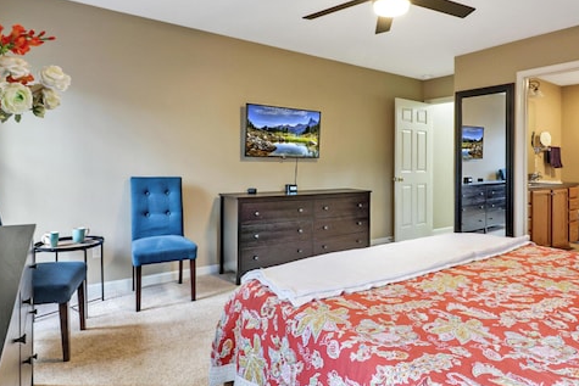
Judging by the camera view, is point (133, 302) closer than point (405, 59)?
Yes

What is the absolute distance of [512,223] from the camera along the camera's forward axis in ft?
13.5

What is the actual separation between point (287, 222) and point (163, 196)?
1.28 meters

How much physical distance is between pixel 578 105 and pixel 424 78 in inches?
108

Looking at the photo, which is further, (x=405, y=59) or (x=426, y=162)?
(x=426, y=162)

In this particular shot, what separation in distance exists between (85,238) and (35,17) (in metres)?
1.89

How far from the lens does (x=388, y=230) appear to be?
571 cm

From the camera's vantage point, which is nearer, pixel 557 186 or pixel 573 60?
pixel 573 60

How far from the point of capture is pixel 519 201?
160 inches

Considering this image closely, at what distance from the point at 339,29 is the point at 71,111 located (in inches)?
104

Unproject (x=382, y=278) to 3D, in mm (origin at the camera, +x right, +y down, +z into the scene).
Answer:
(433, 392, 1738)

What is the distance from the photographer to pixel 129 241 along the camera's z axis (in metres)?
3.74

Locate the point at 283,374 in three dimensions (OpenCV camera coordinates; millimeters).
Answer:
(-17, 657, 1416)

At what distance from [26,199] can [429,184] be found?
5.15 m

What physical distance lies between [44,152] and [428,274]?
3229 mm

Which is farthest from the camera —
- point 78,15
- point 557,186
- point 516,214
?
point 557,186

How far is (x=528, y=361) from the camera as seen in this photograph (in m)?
1.05

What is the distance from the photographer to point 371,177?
548 cm

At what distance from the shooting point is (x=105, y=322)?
3013mm

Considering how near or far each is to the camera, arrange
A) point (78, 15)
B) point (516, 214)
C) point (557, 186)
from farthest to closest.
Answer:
point (557, 186) > point (516, 214) > point (78, 15)

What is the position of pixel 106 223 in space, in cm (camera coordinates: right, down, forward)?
(-167, 27, 362)

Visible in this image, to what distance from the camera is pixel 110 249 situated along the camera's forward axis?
3.66m

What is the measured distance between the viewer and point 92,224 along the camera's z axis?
11.7 feet
